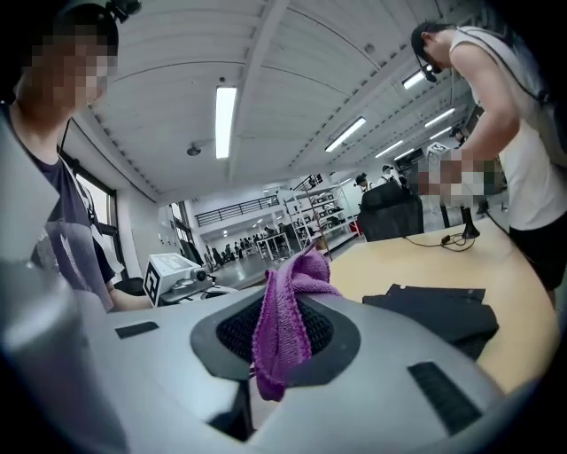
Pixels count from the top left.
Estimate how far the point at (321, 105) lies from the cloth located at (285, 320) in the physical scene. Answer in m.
~2.96 m

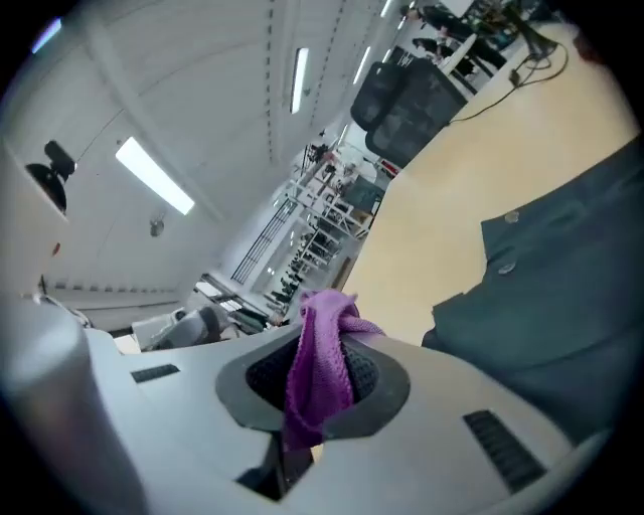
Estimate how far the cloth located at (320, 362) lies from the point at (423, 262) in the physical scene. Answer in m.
~0.26 m

